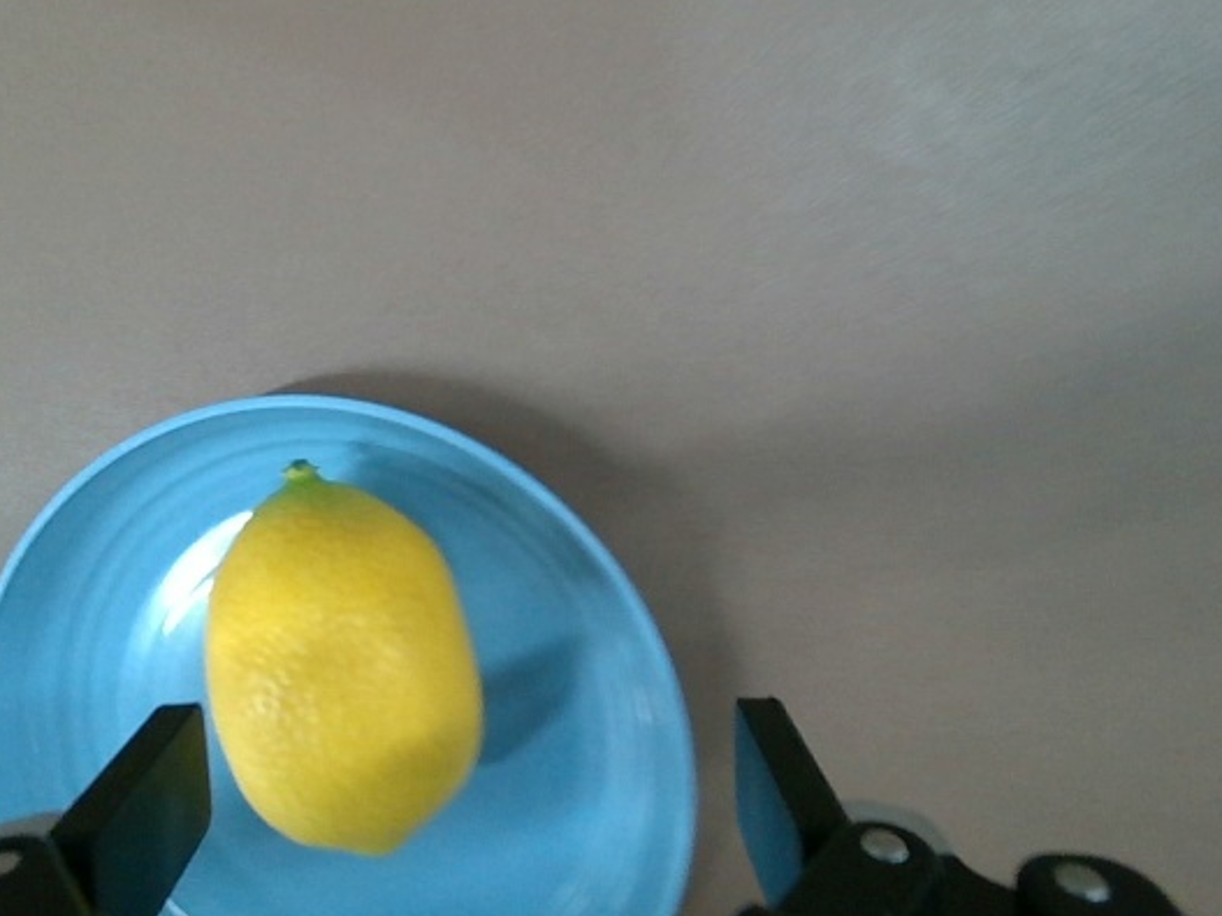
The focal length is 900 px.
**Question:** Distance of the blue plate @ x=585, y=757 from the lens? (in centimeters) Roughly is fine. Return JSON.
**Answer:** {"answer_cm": 23}

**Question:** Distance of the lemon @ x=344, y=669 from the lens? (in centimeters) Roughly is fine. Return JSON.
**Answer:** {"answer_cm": 19}

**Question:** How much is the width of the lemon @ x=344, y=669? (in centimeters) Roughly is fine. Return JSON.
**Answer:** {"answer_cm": 6}

